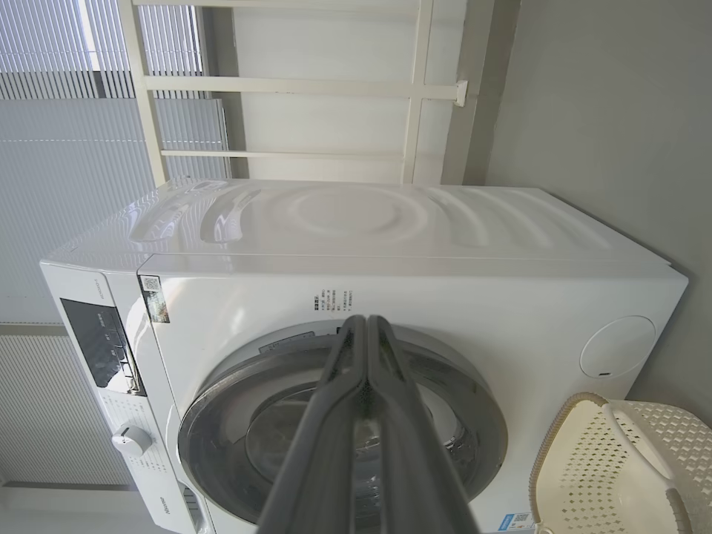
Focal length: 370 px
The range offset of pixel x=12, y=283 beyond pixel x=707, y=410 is 888 millimetres.
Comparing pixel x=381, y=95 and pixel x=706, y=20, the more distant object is pixel x=381, y=95.
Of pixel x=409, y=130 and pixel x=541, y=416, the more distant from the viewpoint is pixel x=409, y=130.
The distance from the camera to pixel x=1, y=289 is 1317 millimetres.
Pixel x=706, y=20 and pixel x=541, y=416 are 550 millimetres apart.
